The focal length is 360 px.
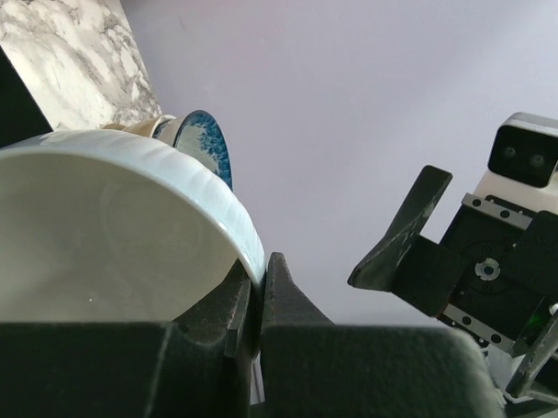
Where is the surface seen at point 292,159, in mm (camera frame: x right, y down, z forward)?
(25, -90, 666)

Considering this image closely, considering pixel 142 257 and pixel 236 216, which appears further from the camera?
pixel 142 257

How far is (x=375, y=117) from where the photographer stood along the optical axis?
0.65 meters

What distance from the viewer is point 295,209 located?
70.0 centimetres

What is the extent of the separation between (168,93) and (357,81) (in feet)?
1.06

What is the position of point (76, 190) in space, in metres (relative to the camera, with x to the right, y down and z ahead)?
(-0.074, -0.007, 0.130)

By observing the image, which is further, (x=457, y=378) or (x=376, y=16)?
(x=376, y=16)

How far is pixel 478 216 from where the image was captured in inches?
10.60

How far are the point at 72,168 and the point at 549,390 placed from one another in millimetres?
268

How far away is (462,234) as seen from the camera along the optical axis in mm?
274

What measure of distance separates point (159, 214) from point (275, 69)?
527 mm

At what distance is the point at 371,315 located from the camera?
0.80 metres

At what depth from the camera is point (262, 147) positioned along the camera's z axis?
654 mm

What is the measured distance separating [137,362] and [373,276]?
22.0cm

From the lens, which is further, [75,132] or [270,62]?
[270,62]

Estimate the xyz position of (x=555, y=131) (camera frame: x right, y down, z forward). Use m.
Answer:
(0.182, -0.051, 0.235)

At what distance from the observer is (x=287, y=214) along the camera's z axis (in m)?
0.70

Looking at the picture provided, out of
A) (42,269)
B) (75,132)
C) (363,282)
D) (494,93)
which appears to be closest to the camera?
(75,132)

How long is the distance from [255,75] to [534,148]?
46.3 cm

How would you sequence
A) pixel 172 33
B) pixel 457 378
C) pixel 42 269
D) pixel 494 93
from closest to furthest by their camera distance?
1. pixel 457 378
2. pixel 42 269
3. pixel 172 33
4. pixel 494 93

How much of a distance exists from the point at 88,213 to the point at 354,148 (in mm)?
578

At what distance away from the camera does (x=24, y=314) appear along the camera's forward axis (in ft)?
0.48

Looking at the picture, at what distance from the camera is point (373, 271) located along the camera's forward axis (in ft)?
0.77
